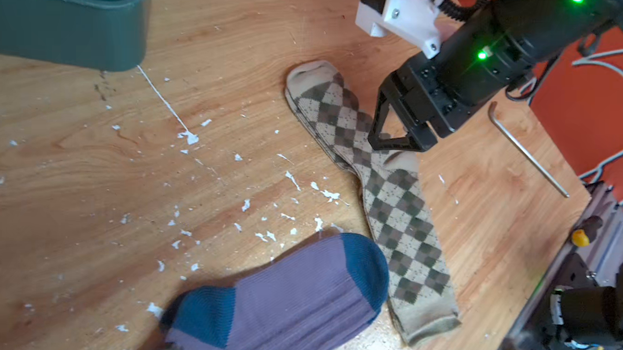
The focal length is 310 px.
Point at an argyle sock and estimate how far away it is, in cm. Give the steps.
Position in the image: (323, 103)
Edges: (319, 61), (448, 330)
Size in pixels = √((448 − 319)² + (330 − 61)²) = 298 px
Physical size ≈ 31.6 cm
Distance from the camera = focal length × physical size / size in pixels = 310 × 31.6 / 298 = 32.9 cm
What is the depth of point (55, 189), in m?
0.231
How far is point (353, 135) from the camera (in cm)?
36.0
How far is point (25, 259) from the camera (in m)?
0.211
